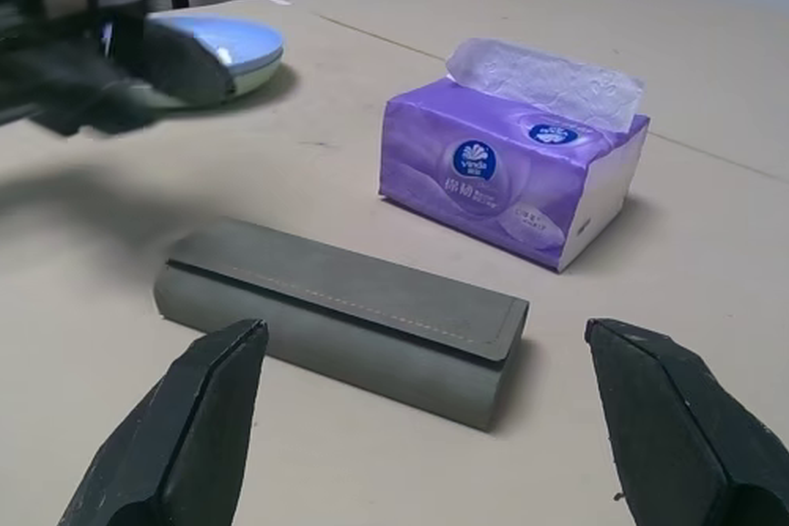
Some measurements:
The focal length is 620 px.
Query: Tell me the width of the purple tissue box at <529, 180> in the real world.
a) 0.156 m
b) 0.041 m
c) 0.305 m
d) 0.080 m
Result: d) 0.080 m
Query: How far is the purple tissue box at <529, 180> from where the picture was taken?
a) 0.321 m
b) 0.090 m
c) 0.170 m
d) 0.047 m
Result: a) 0.321 m
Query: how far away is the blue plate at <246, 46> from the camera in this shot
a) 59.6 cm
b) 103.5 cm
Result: a) 59.6 cm
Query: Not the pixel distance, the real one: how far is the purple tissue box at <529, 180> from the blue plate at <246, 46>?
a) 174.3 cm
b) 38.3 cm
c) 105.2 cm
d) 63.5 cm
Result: b) 38.3 cm
